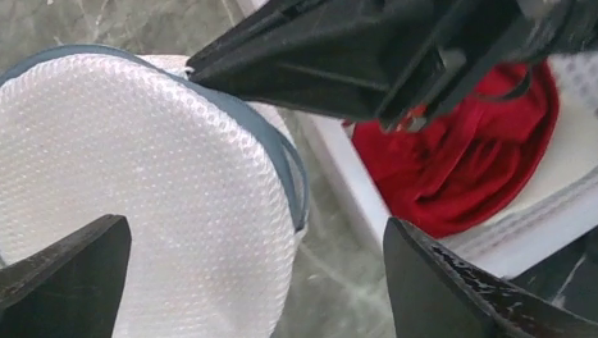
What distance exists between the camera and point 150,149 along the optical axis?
0.696 feet

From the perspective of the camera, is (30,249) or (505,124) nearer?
(30,249)

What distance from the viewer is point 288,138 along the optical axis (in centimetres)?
23.4

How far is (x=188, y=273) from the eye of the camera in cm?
23.1

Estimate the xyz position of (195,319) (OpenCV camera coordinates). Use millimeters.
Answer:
(-45, 65, 238)

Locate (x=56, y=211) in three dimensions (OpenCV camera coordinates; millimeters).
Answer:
(-105, 19, 236)

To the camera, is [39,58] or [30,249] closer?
[39,58]

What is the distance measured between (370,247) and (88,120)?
0.242m

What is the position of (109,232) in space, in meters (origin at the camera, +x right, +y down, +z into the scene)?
(-0.046, 0.015, 0.131)

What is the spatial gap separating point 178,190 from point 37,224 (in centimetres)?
7.4

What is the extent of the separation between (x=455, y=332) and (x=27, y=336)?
0.070 m

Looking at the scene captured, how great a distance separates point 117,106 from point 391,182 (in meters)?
0.230

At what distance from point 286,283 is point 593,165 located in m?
0.283

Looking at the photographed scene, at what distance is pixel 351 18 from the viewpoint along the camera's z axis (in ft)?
0.609

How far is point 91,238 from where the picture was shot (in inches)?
4.76

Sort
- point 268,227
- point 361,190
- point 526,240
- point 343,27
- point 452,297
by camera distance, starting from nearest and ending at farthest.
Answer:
point 452,297 → point 343,27 → point 268,227 → point 361,190 → point 526,240

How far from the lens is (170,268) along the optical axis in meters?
0.233

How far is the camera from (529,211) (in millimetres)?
369

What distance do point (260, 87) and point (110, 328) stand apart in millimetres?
114

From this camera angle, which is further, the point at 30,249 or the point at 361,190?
the point at 361,190

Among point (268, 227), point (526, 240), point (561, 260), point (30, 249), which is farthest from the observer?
point (561, 260)

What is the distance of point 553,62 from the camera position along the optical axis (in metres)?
0.454

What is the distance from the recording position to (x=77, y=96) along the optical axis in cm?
21.1
